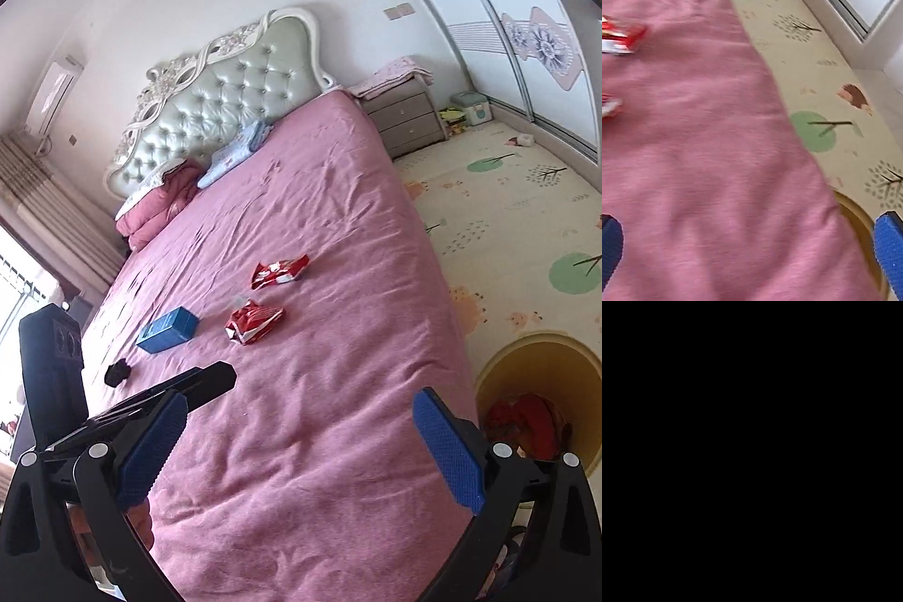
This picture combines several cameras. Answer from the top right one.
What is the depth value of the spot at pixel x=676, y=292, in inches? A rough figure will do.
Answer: The depth is 7 in.
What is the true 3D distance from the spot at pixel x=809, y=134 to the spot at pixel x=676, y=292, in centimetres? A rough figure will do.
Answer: ~92 cm
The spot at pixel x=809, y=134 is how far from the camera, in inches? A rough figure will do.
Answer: Approximately 42 in.
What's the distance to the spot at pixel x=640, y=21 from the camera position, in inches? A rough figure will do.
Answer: Close to 12 in.
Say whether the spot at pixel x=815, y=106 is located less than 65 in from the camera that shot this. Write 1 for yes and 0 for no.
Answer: 1
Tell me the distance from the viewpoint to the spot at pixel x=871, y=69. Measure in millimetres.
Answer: 1468 mm.
